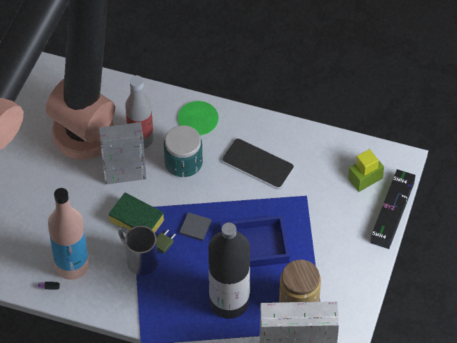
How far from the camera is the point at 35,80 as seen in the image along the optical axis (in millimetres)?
4336

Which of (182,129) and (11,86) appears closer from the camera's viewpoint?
(11,86)

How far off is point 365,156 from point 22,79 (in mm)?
868

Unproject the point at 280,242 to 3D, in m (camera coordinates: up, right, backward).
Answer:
(-0.161, 0.119, -4.083)

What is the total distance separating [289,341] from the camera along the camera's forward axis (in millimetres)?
3809

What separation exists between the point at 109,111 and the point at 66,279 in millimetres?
405

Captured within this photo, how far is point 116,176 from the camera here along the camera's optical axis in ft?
13.621

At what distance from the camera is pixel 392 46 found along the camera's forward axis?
5158 mm

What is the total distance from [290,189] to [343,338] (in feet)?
1.319

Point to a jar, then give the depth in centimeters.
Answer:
(300, 282), 388.4 centimeters

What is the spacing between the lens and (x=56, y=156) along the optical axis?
4217 millimetres

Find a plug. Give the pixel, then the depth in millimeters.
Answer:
[164,241], 4072 millimeters

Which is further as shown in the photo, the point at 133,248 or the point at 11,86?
the point at 133,248

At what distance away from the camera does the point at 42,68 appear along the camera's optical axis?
435.5 cm

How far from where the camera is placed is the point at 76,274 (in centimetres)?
402.3

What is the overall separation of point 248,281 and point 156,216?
12.23 inches

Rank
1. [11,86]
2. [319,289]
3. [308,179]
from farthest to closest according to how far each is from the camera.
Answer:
1. [308,179]
2. [319,289]
3. [11,86]

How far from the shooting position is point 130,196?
411.4cm

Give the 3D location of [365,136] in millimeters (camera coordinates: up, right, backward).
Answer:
(81, 321, -4245)
